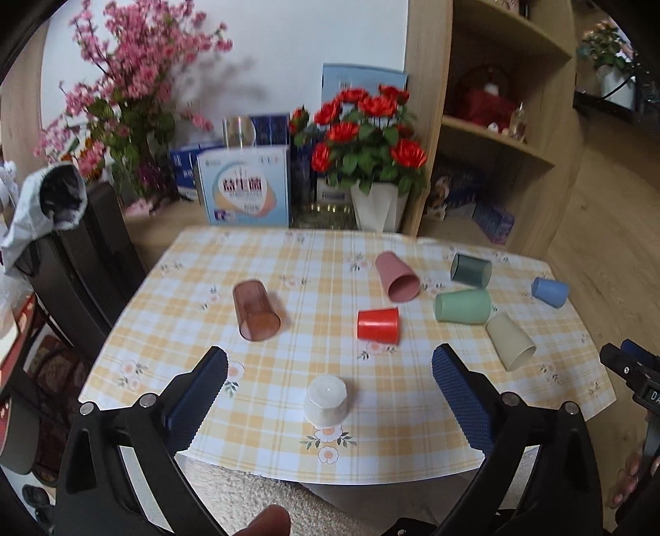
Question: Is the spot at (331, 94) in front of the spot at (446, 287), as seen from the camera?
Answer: no

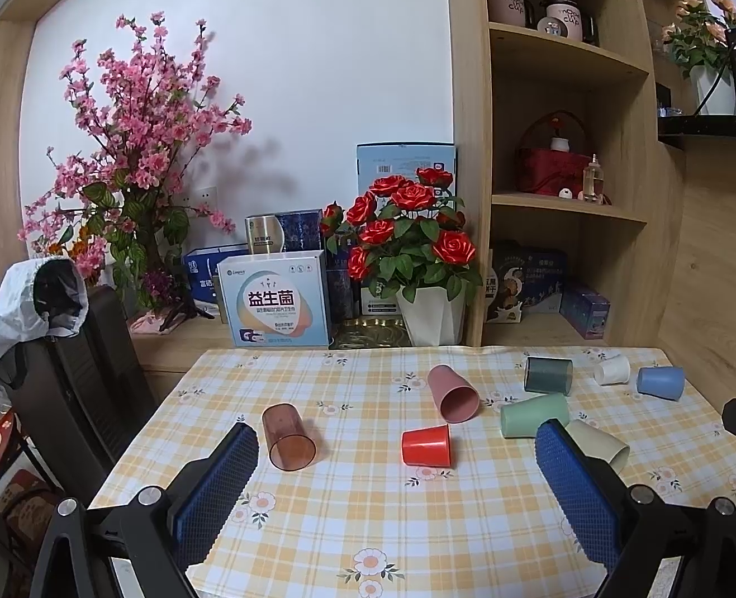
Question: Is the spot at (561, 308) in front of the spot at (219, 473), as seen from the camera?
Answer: no

